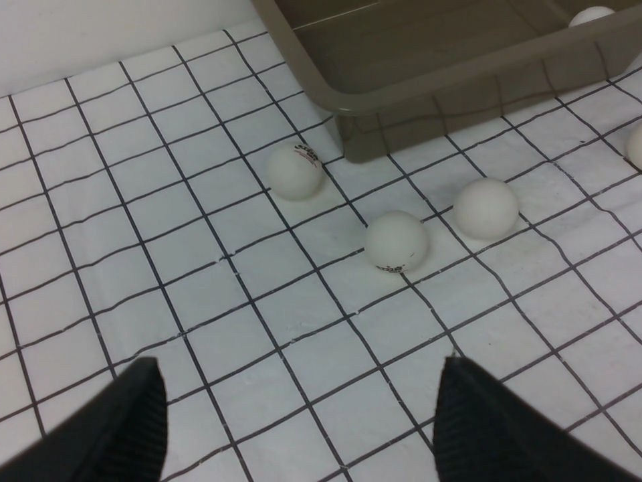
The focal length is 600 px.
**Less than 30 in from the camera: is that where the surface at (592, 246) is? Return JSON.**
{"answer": true}

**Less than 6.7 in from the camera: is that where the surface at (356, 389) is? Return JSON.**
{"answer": false}

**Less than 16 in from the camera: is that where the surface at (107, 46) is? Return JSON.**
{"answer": false}

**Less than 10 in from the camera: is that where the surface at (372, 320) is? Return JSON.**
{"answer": false}

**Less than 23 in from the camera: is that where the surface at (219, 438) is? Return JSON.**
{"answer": true}

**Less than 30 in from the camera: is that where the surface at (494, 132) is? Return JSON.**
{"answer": true}

